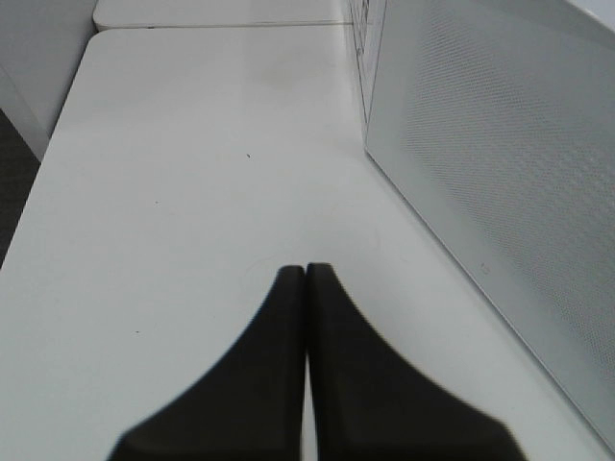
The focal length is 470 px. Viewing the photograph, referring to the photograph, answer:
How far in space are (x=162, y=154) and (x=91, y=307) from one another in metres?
0.178

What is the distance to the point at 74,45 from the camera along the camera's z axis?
594mm

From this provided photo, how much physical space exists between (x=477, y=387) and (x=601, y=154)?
7.75 inches

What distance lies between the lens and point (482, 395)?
1.157 feet

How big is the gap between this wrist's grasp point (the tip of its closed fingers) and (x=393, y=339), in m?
0.277

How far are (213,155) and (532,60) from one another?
328 millimetres

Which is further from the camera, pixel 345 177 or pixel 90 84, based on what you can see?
pixel 90 84

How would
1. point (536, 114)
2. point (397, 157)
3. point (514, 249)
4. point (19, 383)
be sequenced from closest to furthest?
point (536, 114)
point (514, 249)
point (19, 383)
point (397, 157)

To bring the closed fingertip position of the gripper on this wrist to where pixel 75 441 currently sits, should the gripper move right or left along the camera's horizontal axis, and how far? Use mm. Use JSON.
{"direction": "left", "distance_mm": 163}

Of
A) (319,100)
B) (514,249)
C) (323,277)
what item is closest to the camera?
(323,277)

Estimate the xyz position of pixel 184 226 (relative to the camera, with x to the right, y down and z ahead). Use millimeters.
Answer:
(-115, 16, 448)

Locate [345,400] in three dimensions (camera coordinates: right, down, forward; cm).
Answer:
(0.5, 2.6, 6.5)

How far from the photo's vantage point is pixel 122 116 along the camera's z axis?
54.1 centimetres

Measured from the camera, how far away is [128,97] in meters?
0.560

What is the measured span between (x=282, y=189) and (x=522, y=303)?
236 mm

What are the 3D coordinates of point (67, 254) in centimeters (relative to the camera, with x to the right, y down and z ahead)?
(-21.4, 4.1, 43.1)

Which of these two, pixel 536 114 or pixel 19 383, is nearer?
pixel 536 114

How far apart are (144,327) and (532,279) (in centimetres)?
29.7

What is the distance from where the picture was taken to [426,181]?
16.13 inches

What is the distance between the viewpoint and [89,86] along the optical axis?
0.573 m

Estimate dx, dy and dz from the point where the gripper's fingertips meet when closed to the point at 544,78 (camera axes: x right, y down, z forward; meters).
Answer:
(0.130, -0.103, 0.140)

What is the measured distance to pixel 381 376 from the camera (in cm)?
7.1

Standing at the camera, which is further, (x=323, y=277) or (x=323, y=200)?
(x=323, y=200)

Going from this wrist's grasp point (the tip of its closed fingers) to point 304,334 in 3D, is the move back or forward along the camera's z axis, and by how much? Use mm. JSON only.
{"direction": "back", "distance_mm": 26}

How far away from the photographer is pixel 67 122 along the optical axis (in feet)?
1.758

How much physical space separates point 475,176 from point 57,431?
35.3cm

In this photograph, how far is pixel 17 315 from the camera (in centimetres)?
39.6
